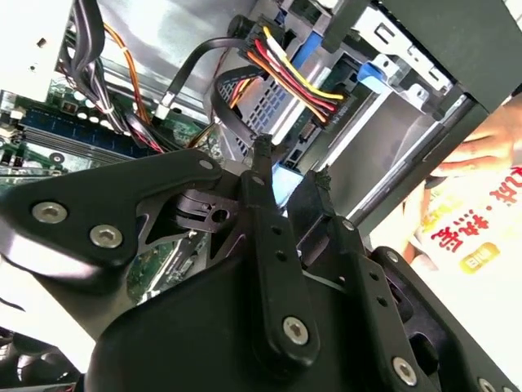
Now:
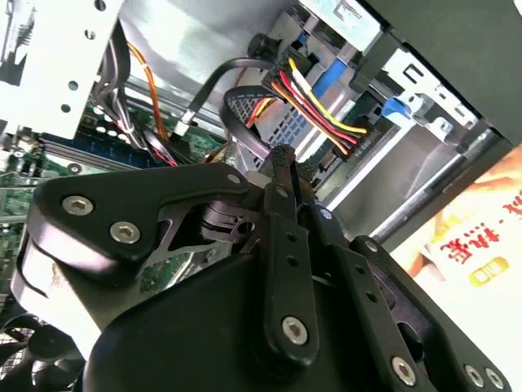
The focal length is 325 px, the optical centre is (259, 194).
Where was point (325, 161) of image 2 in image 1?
[305, 132]
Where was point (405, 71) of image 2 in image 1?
[376, 30]
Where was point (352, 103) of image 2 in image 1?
[328, 70]
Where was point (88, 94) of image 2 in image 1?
[57, 53]
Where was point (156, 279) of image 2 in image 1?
[144, 271]
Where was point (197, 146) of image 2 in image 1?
[182, 133]
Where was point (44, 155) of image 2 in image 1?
[25, 144]
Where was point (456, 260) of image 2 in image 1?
[447, 249]
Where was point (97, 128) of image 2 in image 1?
[78, 115]
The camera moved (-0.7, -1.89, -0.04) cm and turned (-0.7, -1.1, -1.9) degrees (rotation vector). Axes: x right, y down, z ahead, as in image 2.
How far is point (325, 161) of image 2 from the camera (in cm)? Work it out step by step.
Match in image 1: (305, 132)
Lens distortion: small
Without the rotation = (305, 132) rotated by (0.7, 1.1, 1.9) degrees = (314, 129)
Shift in y = 129 - 161 = -32 px
Pixels from centre = 129 - 194 = -65 px
Depth = (focal length * move down - pixels from centre * move ahead) / shift = (325 * (-1.89) - (-65) * (-0.04)) / (-32) = (-614.25 - 2.6) / (-32) = -616.85 / (-32) = 19.3 cm
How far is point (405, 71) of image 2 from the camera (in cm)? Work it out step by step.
Match in image 1: (376, 30)
Lens distortion: small
Without the rotation = (376, 30) rotated by (0.7, 1.1, 1.9) degrees = (389, 28)
Shift in y = 28 - 71 = -43 px
Pixels from centre = 28 - 194 = -166 px
Depth = (focal length * move down - pixels from centre * move ahead) / shift = (325 * (-1.89) - (-166) * (-0.04)) / (-43) = (-614.25 - 6.64) / (-43) = -620.89 / (-43) = 14.4 cm
